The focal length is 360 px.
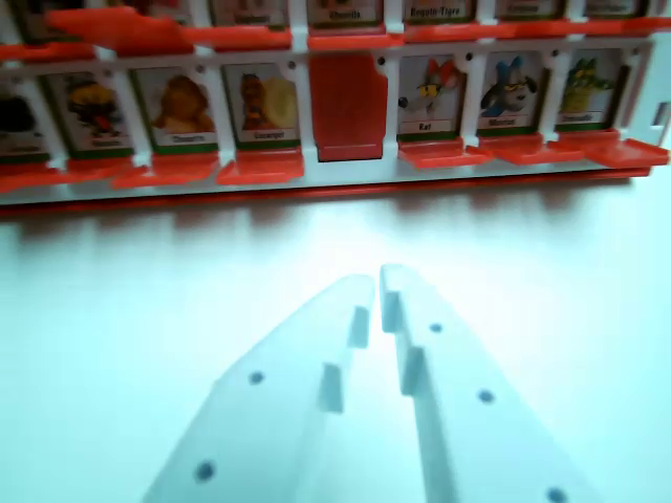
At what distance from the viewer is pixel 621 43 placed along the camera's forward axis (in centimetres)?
12.9

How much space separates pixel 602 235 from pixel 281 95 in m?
0.15

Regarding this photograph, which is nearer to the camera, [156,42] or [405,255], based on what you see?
[156,42]

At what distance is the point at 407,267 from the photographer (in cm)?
10.0

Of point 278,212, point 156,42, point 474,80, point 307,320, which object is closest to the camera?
point 307,320

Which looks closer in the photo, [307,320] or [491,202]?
[307,320]

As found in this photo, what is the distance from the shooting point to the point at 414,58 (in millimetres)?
130

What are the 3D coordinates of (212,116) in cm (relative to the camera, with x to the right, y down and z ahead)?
(-4.8, -4.7, 13.7)

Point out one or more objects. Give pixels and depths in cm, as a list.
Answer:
- red game board [336,178]: 14.8 cm

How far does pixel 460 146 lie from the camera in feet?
0.46

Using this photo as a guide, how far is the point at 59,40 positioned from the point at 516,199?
182 millimetres

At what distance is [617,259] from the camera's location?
15.3 centimetres

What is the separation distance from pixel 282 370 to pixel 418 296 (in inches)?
1.49

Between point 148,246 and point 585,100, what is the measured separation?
0.18 meters

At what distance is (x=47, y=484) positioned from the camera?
0.12 meters

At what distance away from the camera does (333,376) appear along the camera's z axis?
0.224ft

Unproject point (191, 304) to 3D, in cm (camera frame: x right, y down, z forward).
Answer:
(-5.8, 2.5, 14.3)

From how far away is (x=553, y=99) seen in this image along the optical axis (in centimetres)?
13.9
